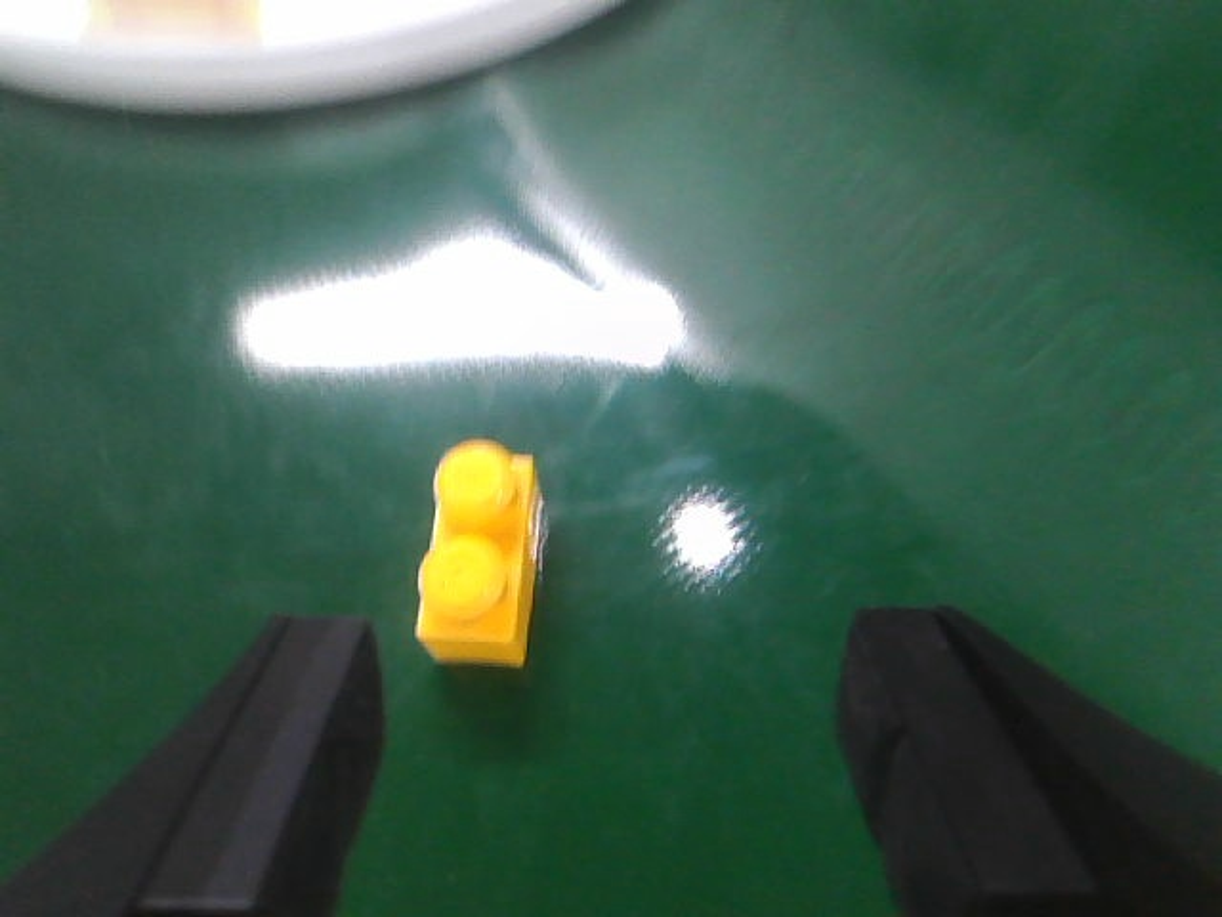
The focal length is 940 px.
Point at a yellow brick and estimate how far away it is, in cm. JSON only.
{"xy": [482, 562], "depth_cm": 28.6}
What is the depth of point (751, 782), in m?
0.308
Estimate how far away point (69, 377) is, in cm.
38.2
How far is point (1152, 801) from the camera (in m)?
0.072
